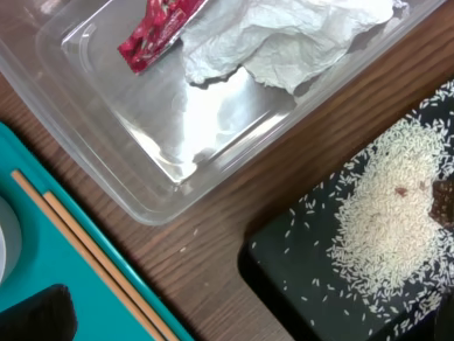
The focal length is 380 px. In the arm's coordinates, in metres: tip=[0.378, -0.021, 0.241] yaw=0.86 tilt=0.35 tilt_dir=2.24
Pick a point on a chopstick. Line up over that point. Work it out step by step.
Chopstick: pixel (29, 189)
Going straight down, the gripper lands at: (235, 184)
Gap right in the image ≈ -0.179 m
Gap up in the image ≈ -0.004 m
Image right, in the arm's axes = (cos(yaw), sin(yaw)) = (cos(0.86), sin(0.86)) = (0.652, 0.758)
Image up, in the arm's axes = (-sin(yaw), cos(yaw)) = (-0.758, 0.652)
Move = gap right × image right + gap up × image up = -0.179 × (0.652, 0.758) + (-0.004) × (-0.758, 0.652) = (-0.114, -0.138) m
Target = tip + move = (0.378, -0.021) + (-0.114, -0.138) = (0.264, -0.159) m
Length of the move = √((-0.114)² + (-0.138)²) = 0.179 m
Lined up to begin with (within 0.02 m)? 0.179 ≥ 0.02, so no
